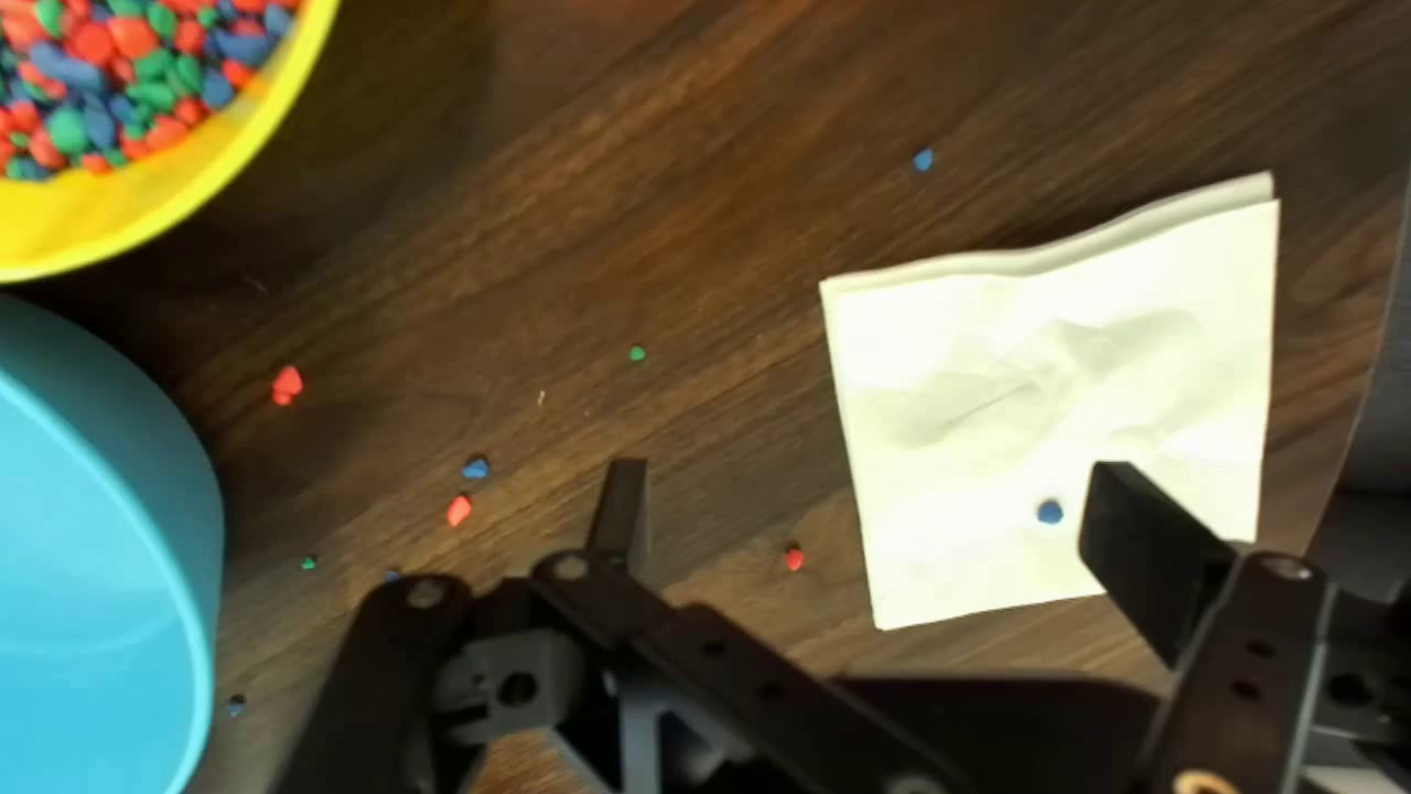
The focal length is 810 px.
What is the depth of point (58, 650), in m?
0.255
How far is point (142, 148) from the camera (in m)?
0.161
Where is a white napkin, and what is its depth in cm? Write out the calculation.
Location: (1045, 360)
Edge pixels: (846, 440), (1270, 368)
Apparent size = √((1270 − 846)² + (440 − 368)²) = 430 px
Real size ≈ 12.1 cm
Depth = focal length × real size / apparent size = 810 × 12.1 / 430 = 22.8 cm
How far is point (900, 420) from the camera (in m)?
0.235
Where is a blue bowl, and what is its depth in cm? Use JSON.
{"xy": [100, 685], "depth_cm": 24.9}
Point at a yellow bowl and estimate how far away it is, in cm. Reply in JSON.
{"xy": [81, 216], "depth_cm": 15.3}
